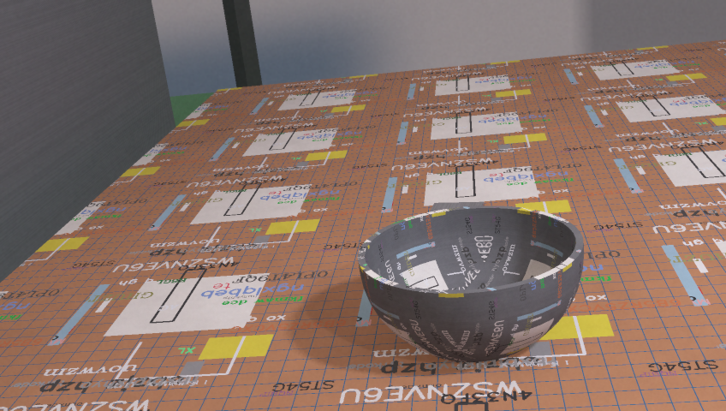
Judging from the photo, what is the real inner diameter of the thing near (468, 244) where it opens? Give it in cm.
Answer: 13.7
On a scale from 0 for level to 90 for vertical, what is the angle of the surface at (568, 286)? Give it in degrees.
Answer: 83
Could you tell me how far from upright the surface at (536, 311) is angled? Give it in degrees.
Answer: 13
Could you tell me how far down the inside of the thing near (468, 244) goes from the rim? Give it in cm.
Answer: 6.1
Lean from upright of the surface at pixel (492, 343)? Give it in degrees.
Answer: 32
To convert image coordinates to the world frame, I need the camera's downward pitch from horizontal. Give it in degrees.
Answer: 19
